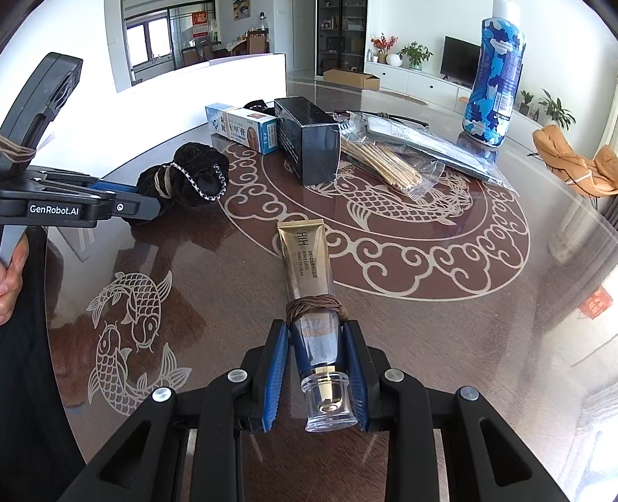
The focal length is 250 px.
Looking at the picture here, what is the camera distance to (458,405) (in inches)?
2.20

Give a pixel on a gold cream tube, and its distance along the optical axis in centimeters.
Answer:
[306, 269], 14.2 centimeters

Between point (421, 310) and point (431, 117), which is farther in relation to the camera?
point (431, 117)

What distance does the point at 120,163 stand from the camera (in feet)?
1.01

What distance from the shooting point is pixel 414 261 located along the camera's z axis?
17.3cm

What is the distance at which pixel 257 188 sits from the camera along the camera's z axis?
237 millimetres

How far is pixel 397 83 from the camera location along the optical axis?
2.70 m

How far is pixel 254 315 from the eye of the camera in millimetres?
146

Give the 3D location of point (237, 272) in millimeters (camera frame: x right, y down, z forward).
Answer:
(-49, 15, 168)

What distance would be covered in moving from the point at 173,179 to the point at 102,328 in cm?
13.0

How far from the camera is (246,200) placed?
0.22 metres

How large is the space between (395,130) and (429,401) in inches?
10.79

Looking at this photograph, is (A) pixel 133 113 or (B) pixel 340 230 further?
(A) pixel 133 113

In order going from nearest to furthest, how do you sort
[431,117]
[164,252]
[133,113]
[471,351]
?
[471,351], [164,252], [133,113], [431,117]

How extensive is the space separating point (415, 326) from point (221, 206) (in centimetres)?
18.7

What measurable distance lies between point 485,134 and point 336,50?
4096 millimetres

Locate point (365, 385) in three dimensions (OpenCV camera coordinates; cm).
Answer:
(1.8, 4.3, 7.0)

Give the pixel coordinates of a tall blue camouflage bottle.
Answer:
[494, 81]

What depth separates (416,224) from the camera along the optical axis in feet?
0.66
